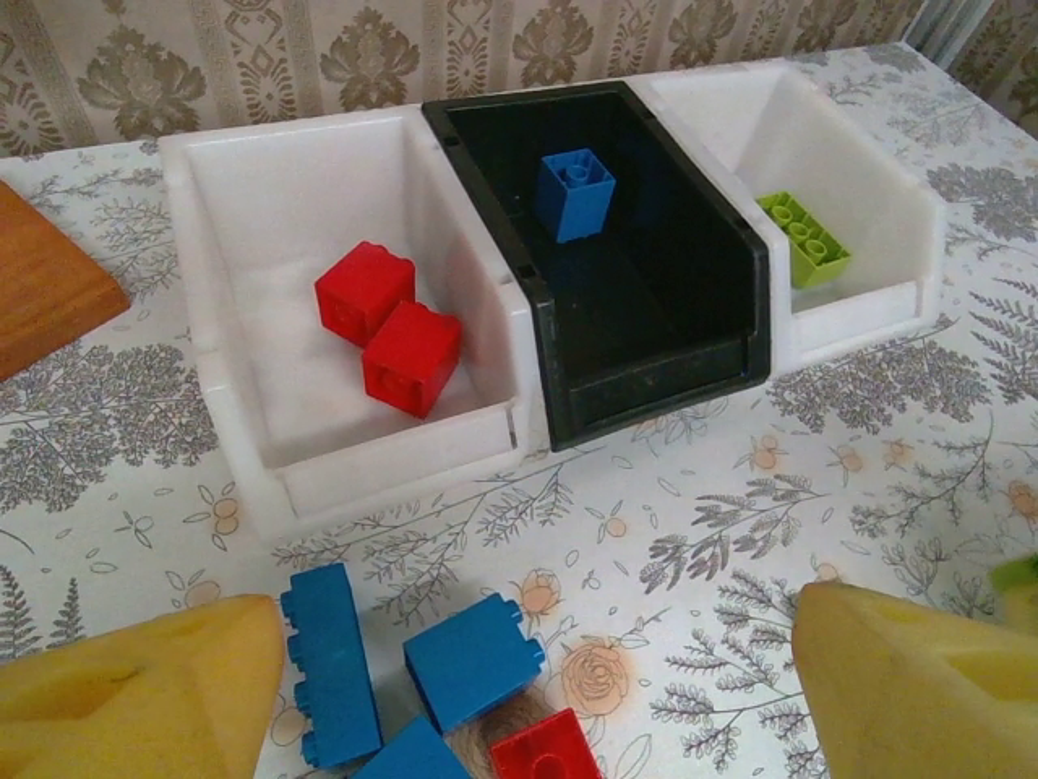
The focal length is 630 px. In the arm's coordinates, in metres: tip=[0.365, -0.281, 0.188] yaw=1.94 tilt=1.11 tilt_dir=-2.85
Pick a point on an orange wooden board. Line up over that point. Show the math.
Orange wooden board: pixel (55, 292)
Spot straight below the gripper: (467, 767)
Gap right in the image ≈ -0.207 m
Gap up in the image ≈ 0.188 m
Image right, in the arm's axes = (cos(yaw), sin(yaw)) = (cos(1.94), sin(1.94)) = (-0.361, 0.933)
Image up, in the arm's axes = (-sin(yaw), cos(yaw)) = (-0.933, -0.361)
Move = gap right × image right + gap up × image up = -0.207 × (-0.361, 0.933) + 0.188 × (-0.933, -0.361) = (-0.101, -0.261) m
Goal = tip + move = (0.365, -0.281) + (-0.101, -0.261) = (0.264, -0.542) m
Length of the move = √((-0.101)² + (-0.261)²) = 0.280 m
Lined up before moving (within 0.02 m)? 0.280 ≥ 0.02, so no
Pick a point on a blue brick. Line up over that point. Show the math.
Blue brick: pixel (326, 648)
Spot straight below the gripper: (467, 767)
Gap right in the image ≈ -0.051 m
Gap up in the image ≈ 0.031 m
Image right, in the arm's axes = (cos(yaw), sin(yaw)) = (cos(1.94), sin(1.94)) = (-0.361, 0.933)
Image up, in the arm's axes = (-sin(yaw), cos(yaw)) = (-0.933, -0.361)
Move = gap right × image right + gap up × image up = -0.051 × (-0.361, 0.933) + 0.031 × (-0.933, -0.361) = (-0.011, -0.059) m
Goal = tip + move = (0.365, -0.281) + (-0.011, -0.059) = (0.354, -0.340) m
Length of the move = √((-0.011)² + (-0.059)²) = 0.060 m
Lined up before moving (within 0.02 m)? 0.060 ≥ 0.02, so no
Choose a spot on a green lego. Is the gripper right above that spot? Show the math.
Green lego: pixel (819, 258)
Spot straight below the gripper: (467, 767)
Gap right in the image ≈ 0.195 m
Gap up in the image ≈ 0.259 m
Image right, in the arm's axes = (cos(yaw), sin(yaw)) = (cos(1.94), sin(1.94)) = (-0.361, 0.933)
Image up, in the arm's axes = (-sin(yaw), cos(yaw)) = (-0.933, -0.361)
Move = gap right × image right + gap up × image up = 0.195 × (-0.361, 0.933) + 0.259 × (-0.933, -0.361) = (-0.312, 0.088) m
Goal = tip + move = (0.365, -0.281) + (-0.312, 0.088) = (0.053, -0.193) m
Length of the move = √((-0.312)² + 0.088²) = 0.324 m
Lined up (within 0.02 m)? 0.324 ≥ 0.02, so no
